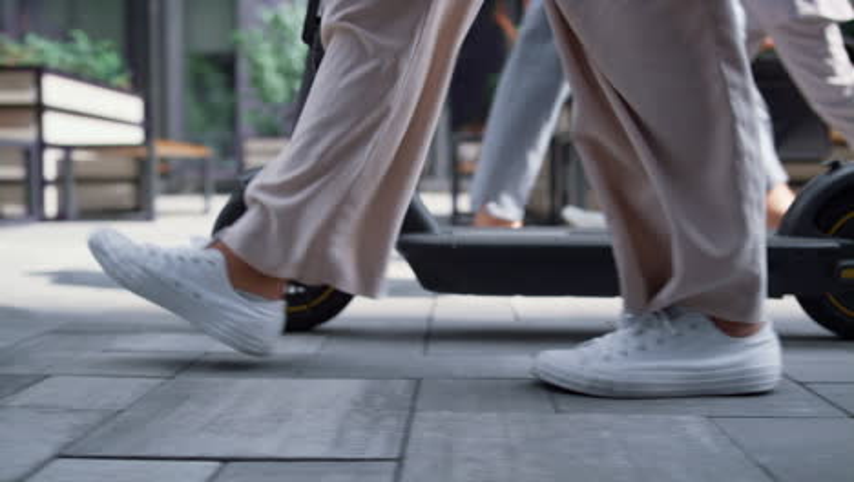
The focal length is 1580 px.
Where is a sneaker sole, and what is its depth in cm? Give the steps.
Location: (668, 384)
Edge pixels: (537, 377), (778, 382)
Apparent size = √((778 − 537)² + (382 − 377)²) = 241 px
Actual size ≈ 25.5 cm
Distance from the camera = focal length × actual size / apparent size = 1580 × 25.5 / 241 = 167.2 cm
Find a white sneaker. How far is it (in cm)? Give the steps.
Location: (666, 360)
Edge pixels: (535, 364), (780, 356)
Apparent size = √((780 − 535)² + (364 − 356)²) = 245 px
Actual size ≈ 26.0 cm
Distance from the camera = focal length × actual size / apparent size = 1580 × 26.0 / 245 = 167.7 cm
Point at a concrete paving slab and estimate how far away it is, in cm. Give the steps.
Location: (258, 422)
Edge pixels: (64, 451), (407, 411)
Apparent size = √((407 − 64)² + (451 − 411)²) = 345 px
Actual size ≈ 33.7 cm
Distance from the camera = focal length × actual size / apparent size = 1580 × 33.7 / 345 = 154.3 cm
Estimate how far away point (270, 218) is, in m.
1.76
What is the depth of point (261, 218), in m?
1.77
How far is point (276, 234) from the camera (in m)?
1.76
